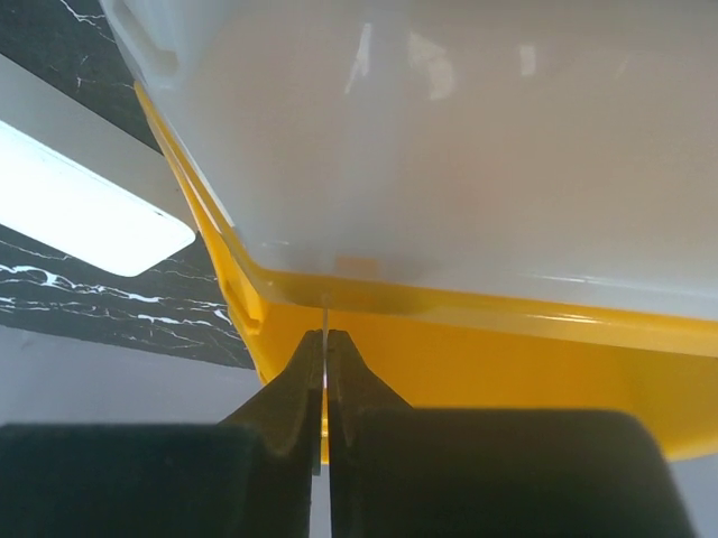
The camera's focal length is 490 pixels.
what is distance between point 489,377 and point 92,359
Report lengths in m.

0.358 m.

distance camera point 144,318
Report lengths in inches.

13.1 in.

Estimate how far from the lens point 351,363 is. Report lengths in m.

0.108 m.

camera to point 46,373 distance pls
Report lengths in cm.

40.1 cm.

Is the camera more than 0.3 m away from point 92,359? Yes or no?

Yes.

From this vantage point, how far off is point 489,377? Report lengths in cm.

19.1 cm.

